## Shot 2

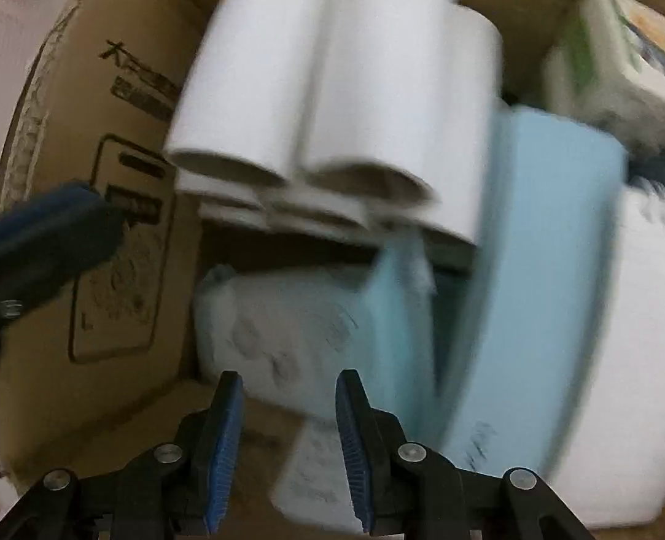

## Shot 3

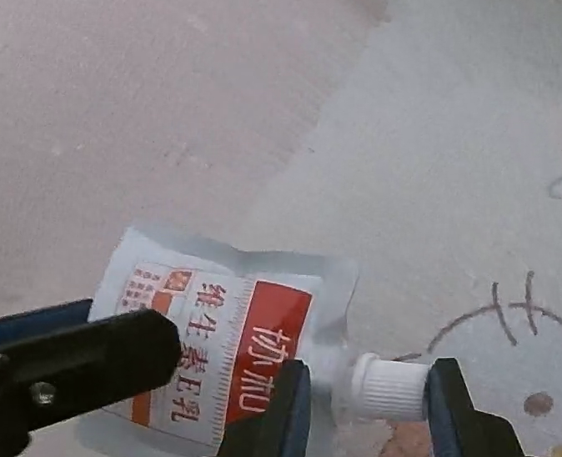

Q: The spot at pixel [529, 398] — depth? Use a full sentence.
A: The spot at pixel [529, 398] is at a depth of 18.7 centimetres.
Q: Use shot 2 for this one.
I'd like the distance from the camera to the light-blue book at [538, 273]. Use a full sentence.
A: From where the picture was taken, the light-blue book at [538, 273] is about 11.7 centimetres away.
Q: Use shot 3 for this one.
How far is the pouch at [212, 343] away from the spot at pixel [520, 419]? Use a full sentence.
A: The 3D distance between the pouch at [212, 343] and the spot at pixel [520, 419] comes to 13.3 centimetres.
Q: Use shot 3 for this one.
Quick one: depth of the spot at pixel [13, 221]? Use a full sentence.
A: The scene depth at the spot at pixel [13, 221] is 24.7 centimetres.
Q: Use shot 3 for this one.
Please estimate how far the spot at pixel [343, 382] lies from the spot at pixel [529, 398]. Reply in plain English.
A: Straight-line distance, the spot at pixel [343, 382] to the spot at pixel [529, 398]: 11.2 centimetres.
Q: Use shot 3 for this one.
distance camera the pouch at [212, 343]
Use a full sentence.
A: The camera sees the pouch at [212, 343] at a depth of 13.9 centimetres.
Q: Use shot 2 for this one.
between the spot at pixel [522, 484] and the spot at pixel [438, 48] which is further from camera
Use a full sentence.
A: Of the two, the spot at pixel [522, 484] and the spot at pixel [438, 48], the farther is the spot at pixel [438, 48].
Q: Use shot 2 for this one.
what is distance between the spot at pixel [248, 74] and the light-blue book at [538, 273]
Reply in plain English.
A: Straight-line distance, the spot at pixel [248, 74] to the light-blue book at [538, 273]: 11.5 centimetres.
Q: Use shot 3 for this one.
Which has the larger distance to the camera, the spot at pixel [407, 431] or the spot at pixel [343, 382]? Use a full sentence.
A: Seen from the camera, of the spot at pixel [407, 431] and the spot at pixel [343, 382] the further one is the spot at pixel [407, 431].
